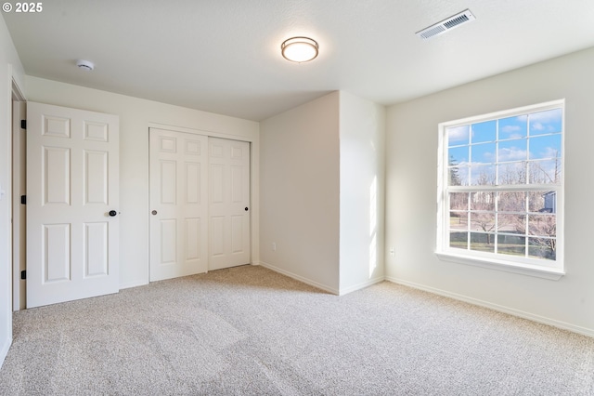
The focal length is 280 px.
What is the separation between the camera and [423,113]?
351 cm

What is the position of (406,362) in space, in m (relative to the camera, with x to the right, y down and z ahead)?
(0.77, 1.16, 1.99)

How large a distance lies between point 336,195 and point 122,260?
276 cm

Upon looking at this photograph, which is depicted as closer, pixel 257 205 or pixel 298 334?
pixel 298 334

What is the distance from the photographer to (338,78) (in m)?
2.98

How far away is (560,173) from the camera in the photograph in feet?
8.53

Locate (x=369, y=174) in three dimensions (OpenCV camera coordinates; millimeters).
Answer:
(957, -311, 3707)

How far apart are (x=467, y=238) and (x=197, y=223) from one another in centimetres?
357

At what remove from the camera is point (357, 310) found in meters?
2.89

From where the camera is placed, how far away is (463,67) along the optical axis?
2719mm

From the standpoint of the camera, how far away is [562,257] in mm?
2518

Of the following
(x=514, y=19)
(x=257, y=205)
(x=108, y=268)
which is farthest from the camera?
(x=257, y=205)

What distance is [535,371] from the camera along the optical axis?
1.90 m

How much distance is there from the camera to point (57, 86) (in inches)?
122

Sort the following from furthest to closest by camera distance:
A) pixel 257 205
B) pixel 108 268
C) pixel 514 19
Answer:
pixel 257 205
pixel 108 268
pixel 514 19

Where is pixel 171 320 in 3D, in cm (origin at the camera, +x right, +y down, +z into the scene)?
(-117, 113, 262)

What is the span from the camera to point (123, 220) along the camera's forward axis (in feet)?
11.6

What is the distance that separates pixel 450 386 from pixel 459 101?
2809 mm

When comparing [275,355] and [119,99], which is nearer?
[275,355]

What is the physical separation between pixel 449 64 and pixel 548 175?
1407 millimetres

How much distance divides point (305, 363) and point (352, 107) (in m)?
2.79

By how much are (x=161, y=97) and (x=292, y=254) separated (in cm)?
269

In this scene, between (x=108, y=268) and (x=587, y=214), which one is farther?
(x=108, y=268)
